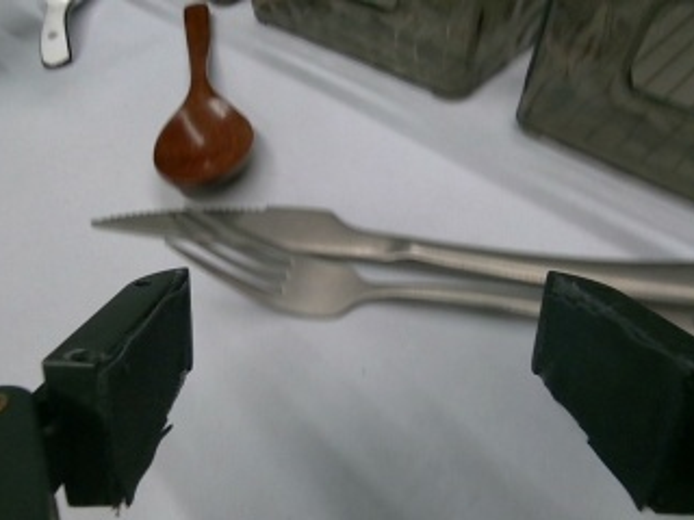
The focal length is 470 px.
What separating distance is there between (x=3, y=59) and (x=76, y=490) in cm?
31.9

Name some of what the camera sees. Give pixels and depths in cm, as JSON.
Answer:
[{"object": "knife", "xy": [419, 252], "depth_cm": 15.7}]

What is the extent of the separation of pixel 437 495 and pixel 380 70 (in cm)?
19.1

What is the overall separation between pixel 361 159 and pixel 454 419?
0.361 ft

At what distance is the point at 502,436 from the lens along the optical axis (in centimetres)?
12.4

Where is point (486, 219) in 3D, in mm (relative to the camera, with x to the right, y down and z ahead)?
(49, -14, 170)

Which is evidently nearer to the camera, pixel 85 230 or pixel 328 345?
pixel 328 345

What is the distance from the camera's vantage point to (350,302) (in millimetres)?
150

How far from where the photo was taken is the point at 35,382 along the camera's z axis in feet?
0.448

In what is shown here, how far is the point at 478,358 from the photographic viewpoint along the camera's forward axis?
0.138 meters

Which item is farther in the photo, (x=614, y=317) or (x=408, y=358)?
(x=408, y=358)

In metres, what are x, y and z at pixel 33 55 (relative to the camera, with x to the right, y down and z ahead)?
(-0.194, -0.127, 0.277)

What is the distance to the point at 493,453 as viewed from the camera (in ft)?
0.400

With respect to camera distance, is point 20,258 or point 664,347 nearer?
point 664,347

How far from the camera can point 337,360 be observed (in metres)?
0.140

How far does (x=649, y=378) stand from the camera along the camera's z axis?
0.229ft

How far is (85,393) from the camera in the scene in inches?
2.32

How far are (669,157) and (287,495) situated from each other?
0.522 feet
